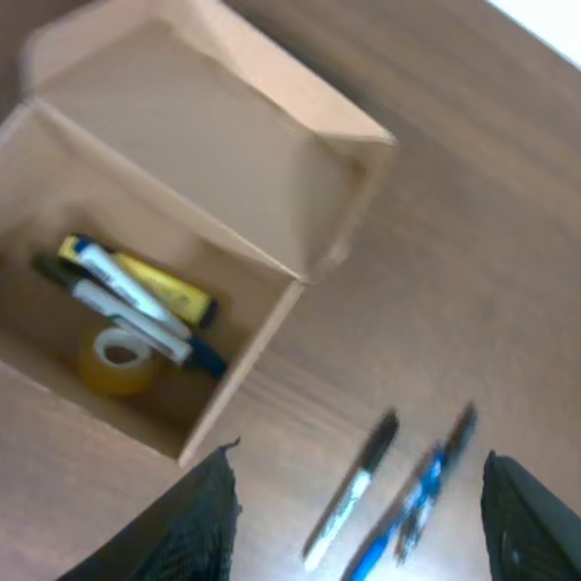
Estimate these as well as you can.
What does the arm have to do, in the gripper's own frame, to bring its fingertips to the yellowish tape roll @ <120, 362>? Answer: 17.3 cm left; 13.0 cm down; 24.2 cm forward
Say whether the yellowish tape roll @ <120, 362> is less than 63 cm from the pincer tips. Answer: yes
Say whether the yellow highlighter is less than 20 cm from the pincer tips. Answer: no
